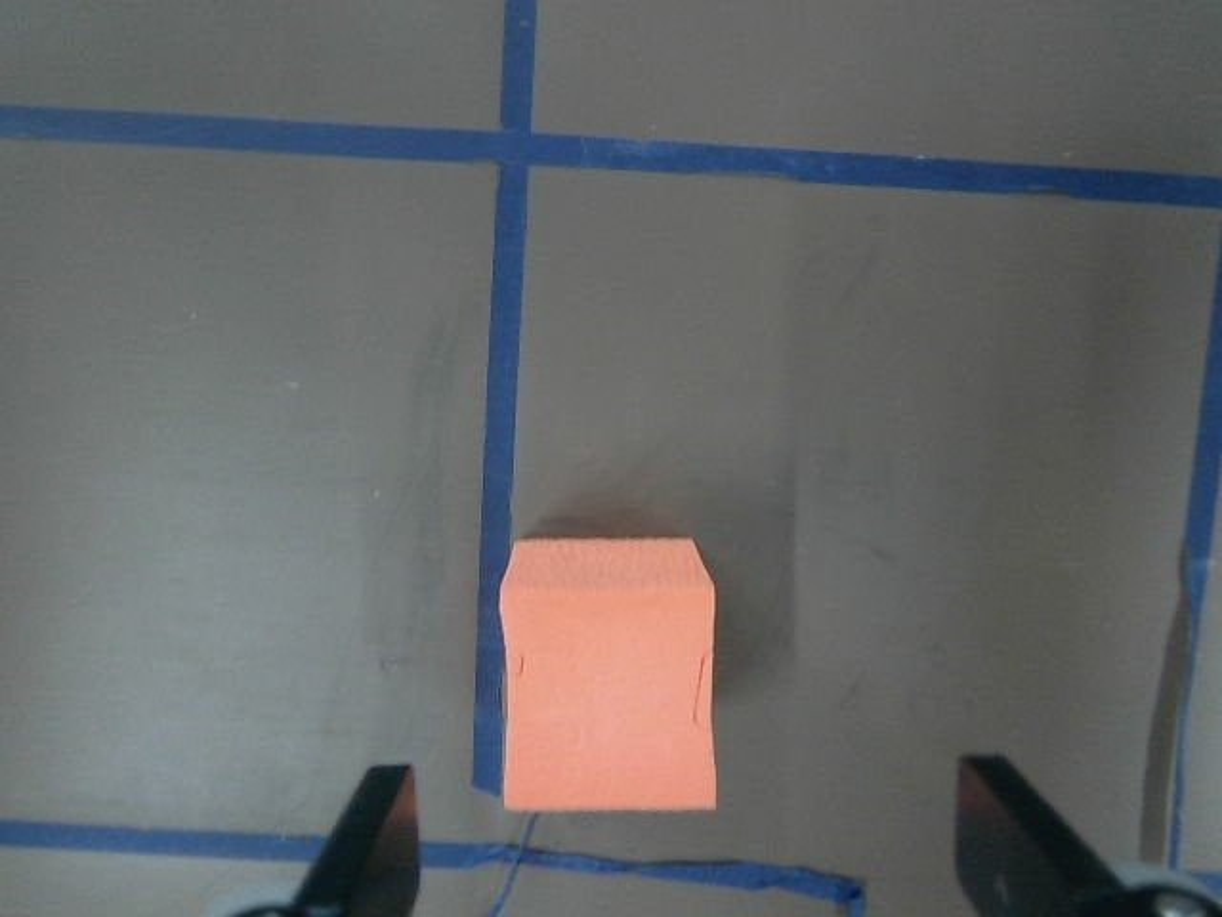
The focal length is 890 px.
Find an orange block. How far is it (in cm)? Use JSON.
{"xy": [608, 619], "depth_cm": 24.4}
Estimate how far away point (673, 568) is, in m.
0.26
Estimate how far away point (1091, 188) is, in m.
0.28
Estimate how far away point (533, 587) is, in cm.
24.5
